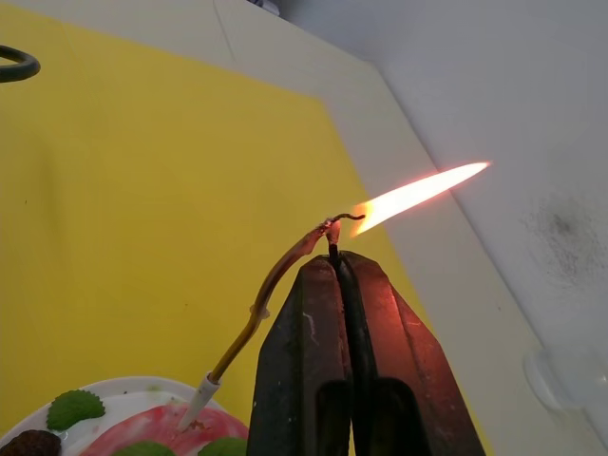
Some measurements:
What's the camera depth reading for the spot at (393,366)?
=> 6.2 centimeters
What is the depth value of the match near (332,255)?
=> 9.6 centimeters
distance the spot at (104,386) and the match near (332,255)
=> 13.1 centimeters
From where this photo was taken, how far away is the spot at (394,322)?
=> 6.9 centimeters
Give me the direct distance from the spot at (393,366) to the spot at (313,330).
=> 1.5 centimeters
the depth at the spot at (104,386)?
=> 16.1 centimeters
